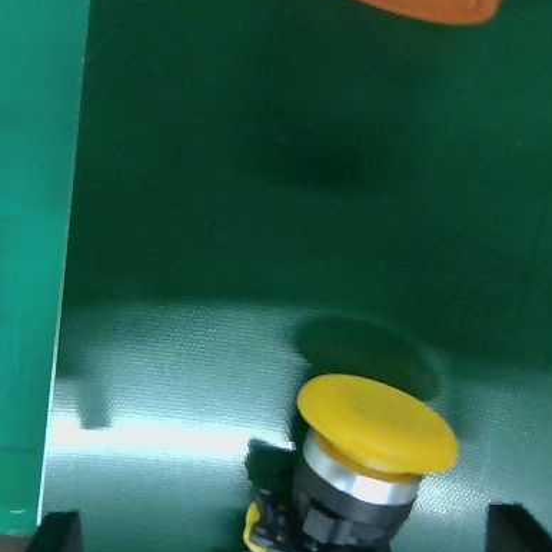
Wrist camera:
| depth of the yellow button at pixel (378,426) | 15.3cm |
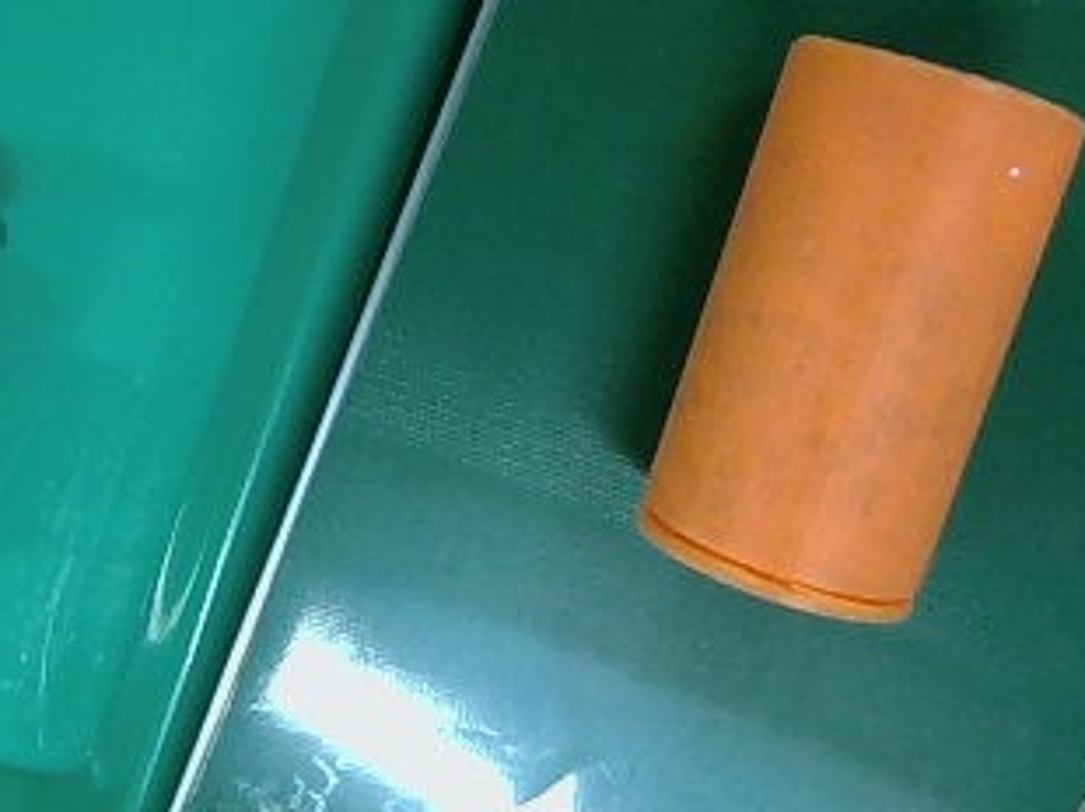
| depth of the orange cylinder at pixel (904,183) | 23.3cm |
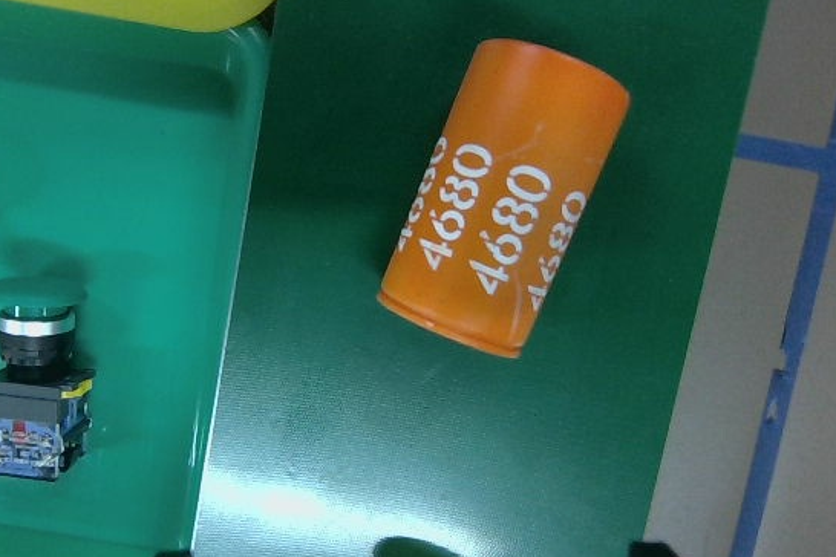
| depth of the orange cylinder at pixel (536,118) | 17.7cm |
